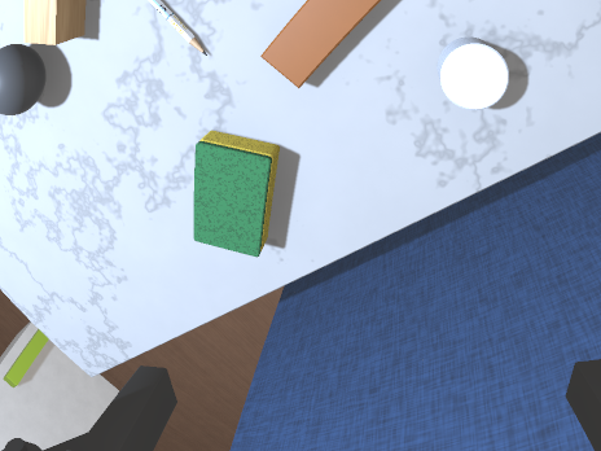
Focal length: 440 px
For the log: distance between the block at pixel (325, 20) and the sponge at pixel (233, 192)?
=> roughly 15 cm
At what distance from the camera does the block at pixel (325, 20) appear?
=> roughly 28 cm
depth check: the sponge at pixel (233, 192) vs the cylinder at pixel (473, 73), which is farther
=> the sponge
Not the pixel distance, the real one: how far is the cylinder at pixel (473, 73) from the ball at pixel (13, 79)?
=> roughly 37 cm
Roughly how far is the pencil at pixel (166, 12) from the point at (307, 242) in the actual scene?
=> roughly 24 cm
